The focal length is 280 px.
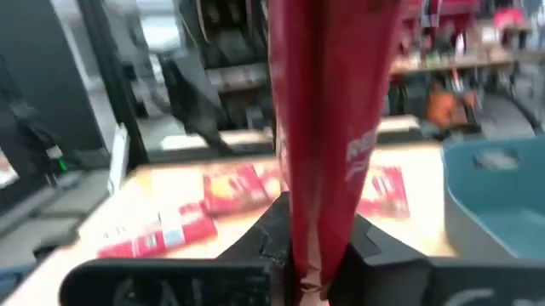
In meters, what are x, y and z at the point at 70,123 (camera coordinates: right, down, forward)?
(-1.983, -0.300, 2.657)

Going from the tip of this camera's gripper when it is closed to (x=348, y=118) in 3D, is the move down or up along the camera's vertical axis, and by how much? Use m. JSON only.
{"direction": "up", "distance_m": 0.025}

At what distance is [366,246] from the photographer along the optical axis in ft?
0.206

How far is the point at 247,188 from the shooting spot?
488mm

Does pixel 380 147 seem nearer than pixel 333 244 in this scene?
No

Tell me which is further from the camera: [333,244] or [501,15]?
[501,15]

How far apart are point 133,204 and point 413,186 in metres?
0.503

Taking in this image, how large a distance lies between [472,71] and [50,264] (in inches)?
137.22

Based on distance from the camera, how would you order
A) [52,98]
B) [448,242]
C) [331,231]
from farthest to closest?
[52,98]
[448,242]
[331,231]

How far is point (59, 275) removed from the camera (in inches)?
14.11

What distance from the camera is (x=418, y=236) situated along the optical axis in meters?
0.365

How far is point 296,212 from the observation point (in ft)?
0.202

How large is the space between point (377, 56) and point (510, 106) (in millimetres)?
3901

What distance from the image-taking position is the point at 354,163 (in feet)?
0.178

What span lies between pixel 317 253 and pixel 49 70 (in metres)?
3.253

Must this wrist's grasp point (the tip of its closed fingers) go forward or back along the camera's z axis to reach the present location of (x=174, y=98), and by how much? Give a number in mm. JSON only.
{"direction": "forward", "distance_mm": 114}

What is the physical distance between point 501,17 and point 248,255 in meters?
4.259

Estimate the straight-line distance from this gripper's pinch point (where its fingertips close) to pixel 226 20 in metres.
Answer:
0.186

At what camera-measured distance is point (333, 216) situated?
0.200 ft

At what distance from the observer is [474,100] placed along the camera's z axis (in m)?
2.664

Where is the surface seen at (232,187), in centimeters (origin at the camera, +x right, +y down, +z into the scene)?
(-7.3, 6.0, 49.7)

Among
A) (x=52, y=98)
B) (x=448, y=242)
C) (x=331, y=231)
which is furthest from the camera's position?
(x=52, y=98)

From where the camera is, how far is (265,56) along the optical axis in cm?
23.5

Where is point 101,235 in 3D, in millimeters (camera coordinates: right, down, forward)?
(-255, 120, 405)

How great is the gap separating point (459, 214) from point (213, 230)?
0.314m

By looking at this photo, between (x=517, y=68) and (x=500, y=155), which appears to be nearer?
(x=500, y=155)

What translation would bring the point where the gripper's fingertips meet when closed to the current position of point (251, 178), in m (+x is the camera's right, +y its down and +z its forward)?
(-0.052, 0.026, 0.413)
